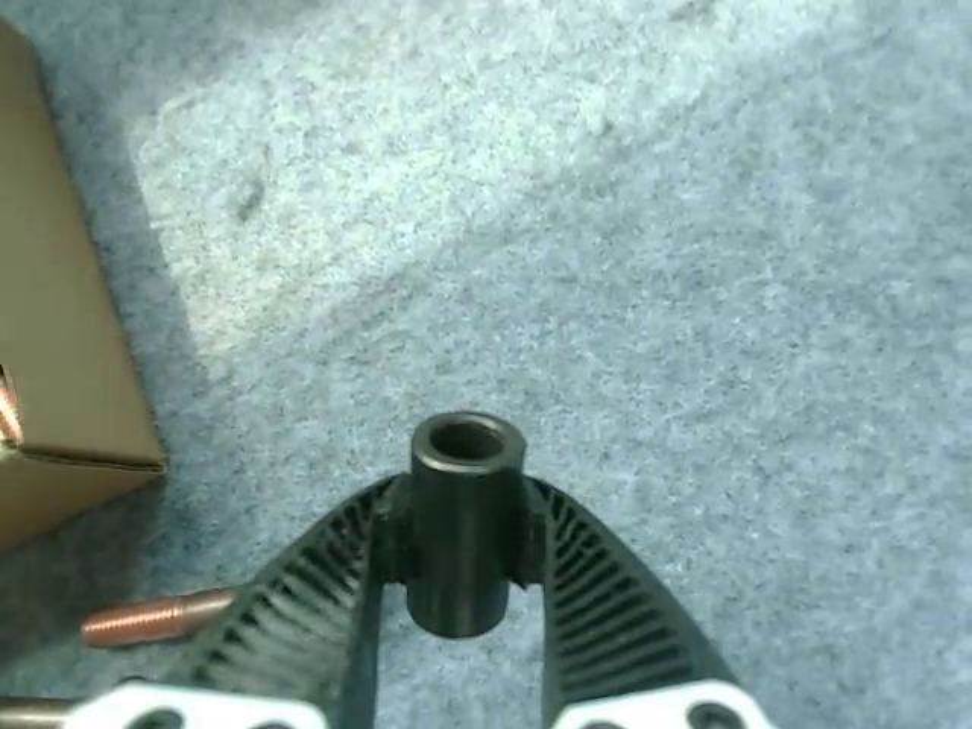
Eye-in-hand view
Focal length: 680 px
length (the dark cylindrical metal sleeve near x=467, y=497): 4.0cm
the dark cylindrical metal sleeve near x=467, y=497 distance from viewpoint: 11.1cm
camera-to-copper bolt near x=167, y=618 distance: 16.6cm
the dark cylindrical metal sleeve near x=467, y=497 grip opening: 1.9cm
